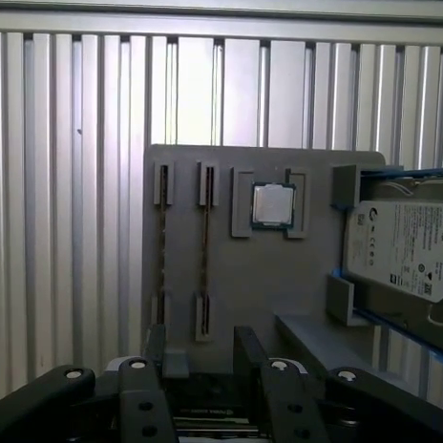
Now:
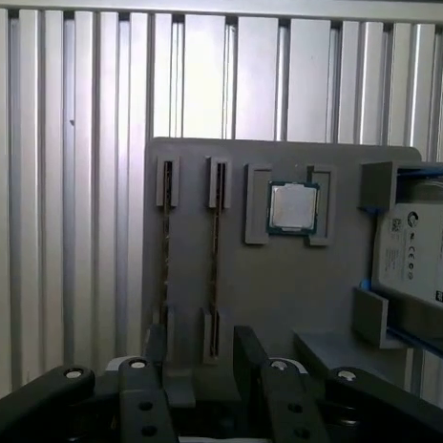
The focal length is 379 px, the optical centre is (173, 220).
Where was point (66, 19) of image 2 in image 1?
[74, 42]
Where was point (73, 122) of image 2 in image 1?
[80, 131]
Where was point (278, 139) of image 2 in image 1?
[260, 144]
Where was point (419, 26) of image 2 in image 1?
[382, 46]
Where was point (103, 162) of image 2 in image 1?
[107, 166]
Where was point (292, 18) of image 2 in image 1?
[272, 40]
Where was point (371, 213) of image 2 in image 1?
[342, 209]
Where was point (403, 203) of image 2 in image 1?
[366, 201]
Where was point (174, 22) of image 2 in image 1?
[168, 43]
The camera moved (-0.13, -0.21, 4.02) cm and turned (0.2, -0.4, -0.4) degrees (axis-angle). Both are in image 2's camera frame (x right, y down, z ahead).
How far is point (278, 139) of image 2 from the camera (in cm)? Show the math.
In image 1: (260, 144)
Lens distortion: small
Without the rotation = (260, 144) rotated by (-0.2, 0.4, 0.4) degrees = (263, 146)
Parallax in x = 263 − 278 = -15 px
Pixels from centre = 263 − 173 = 90 px
Depth = (focal length × move right − pixels from centre × move ahead) ÷ parallax = (379 × (-0.13) − 90 × 4.02) ÷ (-15) = (-49.27 − 361.8) ÷ (-15) = -411.07 ÷ (-15) = 27.4 cm
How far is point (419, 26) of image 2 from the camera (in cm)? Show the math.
In image 1: (382, 46)
Lens distortion: small
Without the rotation = (382, 46) rotated by (-0.2, 0.4, 0.4) degrees = (386, 48)
Parallax in x = 386 − 419 = -33 px
Pixels from centre = 386 − 173 = 213 px
Depth = (focal length × move right − pixels from centre × move ahead) ÷ parallax = (379 × (-0.13) − 213 × 4.02) ÷ (-33) = (-49.27 − 856.26) ÷ (-33) = -905.53 ÷ (-33) = 27.4 cm
